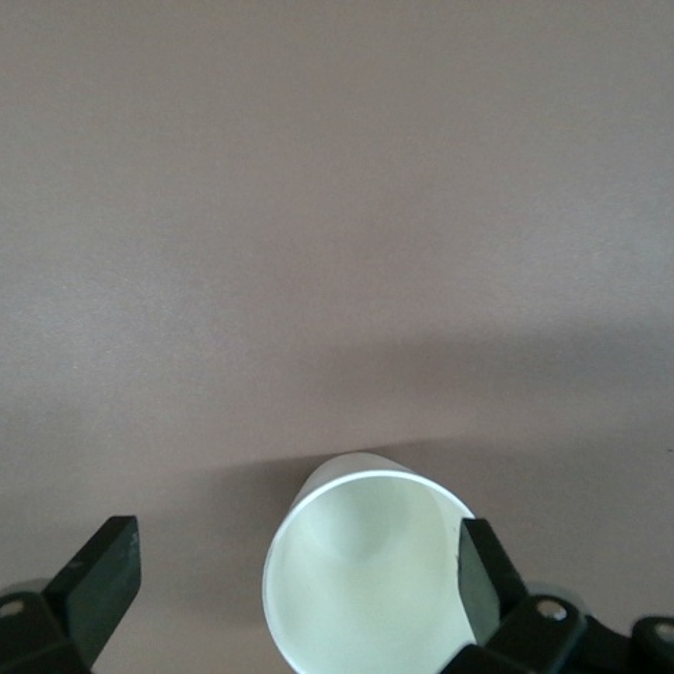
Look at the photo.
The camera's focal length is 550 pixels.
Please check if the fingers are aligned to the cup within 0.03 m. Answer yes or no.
no
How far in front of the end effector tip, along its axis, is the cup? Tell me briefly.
About 0.091 m, forward only.
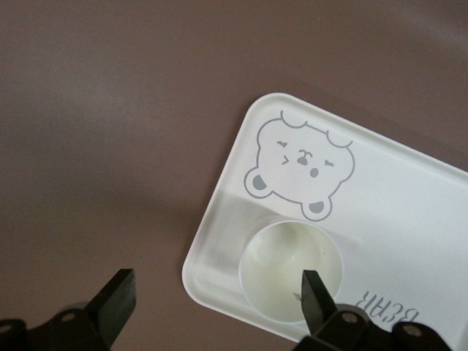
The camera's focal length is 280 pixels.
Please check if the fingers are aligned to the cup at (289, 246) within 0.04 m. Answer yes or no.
no
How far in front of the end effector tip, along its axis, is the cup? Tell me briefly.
About 0.121 m, forward only.
